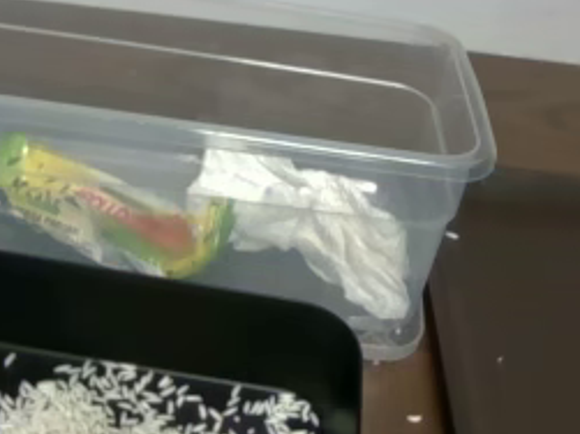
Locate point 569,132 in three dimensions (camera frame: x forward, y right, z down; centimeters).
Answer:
(53.0, 20.2, -6.1)

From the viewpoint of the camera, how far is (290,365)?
0.991 feet

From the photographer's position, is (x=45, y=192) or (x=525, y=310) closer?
(x=45, y=192)

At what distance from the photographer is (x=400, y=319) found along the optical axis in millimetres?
332

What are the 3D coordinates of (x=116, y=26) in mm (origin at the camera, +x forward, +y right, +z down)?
(387, -89, -99)

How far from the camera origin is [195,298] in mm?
293

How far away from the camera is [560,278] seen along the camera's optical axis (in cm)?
39.5

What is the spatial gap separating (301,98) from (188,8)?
0.247 feet

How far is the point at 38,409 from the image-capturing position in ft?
0.943

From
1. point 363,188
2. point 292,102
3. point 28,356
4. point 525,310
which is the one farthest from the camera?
point 292,102

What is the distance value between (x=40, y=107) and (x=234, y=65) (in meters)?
0.146

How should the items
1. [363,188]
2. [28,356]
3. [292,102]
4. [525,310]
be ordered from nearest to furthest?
[363,188], [28,356], [525,310], [292,102]

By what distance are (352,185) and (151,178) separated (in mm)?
76

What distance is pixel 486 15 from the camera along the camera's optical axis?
603 millimetres

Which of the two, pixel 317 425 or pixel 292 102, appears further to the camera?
pixel 292 102

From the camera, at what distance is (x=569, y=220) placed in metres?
0.436

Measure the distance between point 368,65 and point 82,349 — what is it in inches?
7.70

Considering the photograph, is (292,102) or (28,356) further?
(292,102)

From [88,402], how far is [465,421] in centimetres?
14.8

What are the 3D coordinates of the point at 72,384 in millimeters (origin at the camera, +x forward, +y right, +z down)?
(299, -83, 64)

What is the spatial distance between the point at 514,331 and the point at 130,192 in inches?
7.54

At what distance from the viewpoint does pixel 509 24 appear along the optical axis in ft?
1.994

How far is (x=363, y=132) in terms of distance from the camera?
408 mm
